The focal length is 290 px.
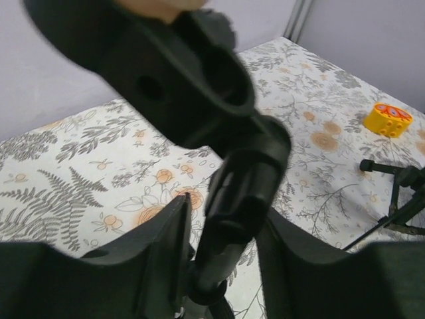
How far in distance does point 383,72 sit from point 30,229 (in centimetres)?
64.8

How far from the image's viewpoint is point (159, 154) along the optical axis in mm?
330

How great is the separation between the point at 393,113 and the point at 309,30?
0.314 m

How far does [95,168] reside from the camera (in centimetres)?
30.1

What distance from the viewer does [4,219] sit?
24.9cm

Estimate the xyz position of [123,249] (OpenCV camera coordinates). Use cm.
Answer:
(-2.4, 2.4, 7.7)

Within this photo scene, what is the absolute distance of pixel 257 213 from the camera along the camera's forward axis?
68mm

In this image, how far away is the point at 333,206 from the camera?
0.320m

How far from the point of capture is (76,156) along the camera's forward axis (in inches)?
12.12

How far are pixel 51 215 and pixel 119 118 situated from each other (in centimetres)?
14.6

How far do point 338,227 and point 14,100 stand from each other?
363 millimetres

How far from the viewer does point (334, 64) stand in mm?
633

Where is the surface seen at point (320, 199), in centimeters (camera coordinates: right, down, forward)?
(12.4, 4.7, 32.4)

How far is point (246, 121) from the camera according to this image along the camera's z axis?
0.065 m

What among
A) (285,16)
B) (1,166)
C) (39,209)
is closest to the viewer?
(39,209)

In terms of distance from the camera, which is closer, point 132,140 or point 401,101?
point 132,140

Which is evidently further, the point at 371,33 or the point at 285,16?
the point at 285,16
